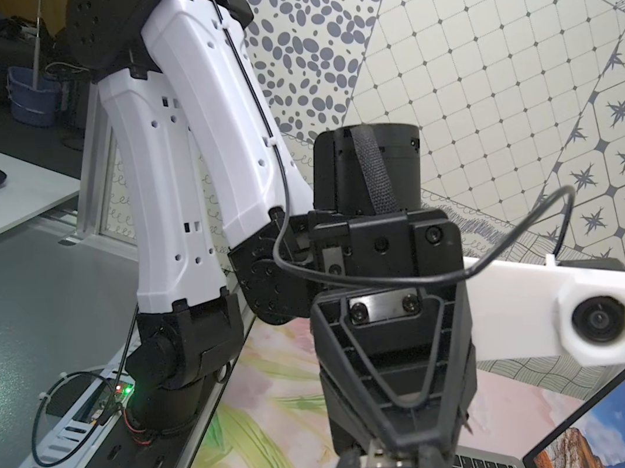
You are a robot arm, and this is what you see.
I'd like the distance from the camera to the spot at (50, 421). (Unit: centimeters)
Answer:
43.3cm
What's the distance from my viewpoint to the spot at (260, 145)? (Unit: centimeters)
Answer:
31.1cm
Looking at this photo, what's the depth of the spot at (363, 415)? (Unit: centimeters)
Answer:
11.4cm
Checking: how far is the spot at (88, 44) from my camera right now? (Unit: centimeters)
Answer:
36.5cm
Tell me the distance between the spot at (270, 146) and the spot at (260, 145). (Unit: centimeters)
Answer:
1.0cm
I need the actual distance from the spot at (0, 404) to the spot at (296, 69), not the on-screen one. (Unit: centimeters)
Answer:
50.7cm
